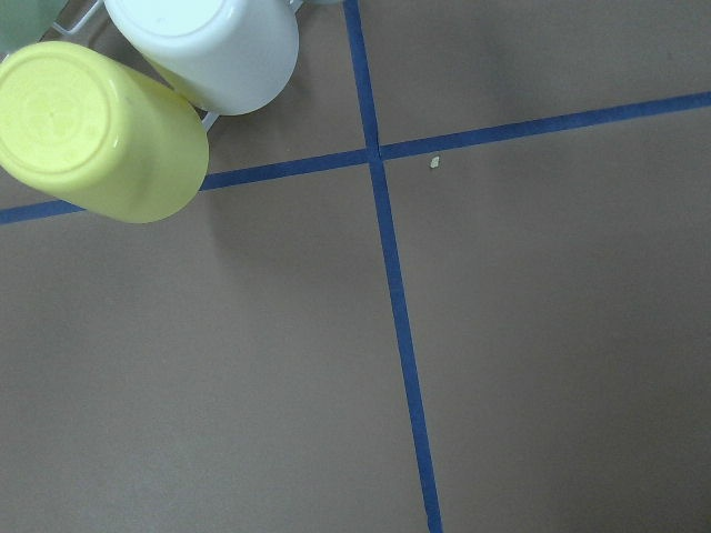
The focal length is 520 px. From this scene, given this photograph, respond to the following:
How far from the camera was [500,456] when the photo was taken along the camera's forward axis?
1.176 feet

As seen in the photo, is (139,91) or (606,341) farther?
(606,341)

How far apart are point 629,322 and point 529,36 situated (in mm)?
205

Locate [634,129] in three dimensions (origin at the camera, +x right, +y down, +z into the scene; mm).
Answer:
(187, -94, 347)

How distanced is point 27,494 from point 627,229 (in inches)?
18.00

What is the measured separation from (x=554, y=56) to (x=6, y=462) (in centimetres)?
47.2

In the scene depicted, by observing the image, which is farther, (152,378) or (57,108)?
(152,378)

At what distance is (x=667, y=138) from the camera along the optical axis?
0.35 meters

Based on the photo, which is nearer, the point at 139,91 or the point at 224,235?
the point at 139,91

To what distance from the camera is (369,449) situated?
359 mm

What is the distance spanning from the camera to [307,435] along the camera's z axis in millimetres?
359

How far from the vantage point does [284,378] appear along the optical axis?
0.36 metres

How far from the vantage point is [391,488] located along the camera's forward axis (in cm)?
36.0

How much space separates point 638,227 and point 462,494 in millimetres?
220

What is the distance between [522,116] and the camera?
347mm

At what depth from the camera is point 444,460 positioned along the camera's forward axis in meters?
0.36

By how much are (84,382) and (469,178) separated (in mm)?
300

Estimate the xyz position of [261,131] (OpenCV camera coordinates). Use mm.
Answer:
(-64, -93, 350)

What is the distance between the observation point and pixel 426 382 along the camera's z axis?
0.36 meters

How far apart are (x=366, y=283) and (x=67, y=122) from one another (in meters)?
0.21

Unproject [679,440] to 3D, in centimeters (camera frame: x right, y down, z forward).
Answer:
(22.4, 11.8, 35.6)
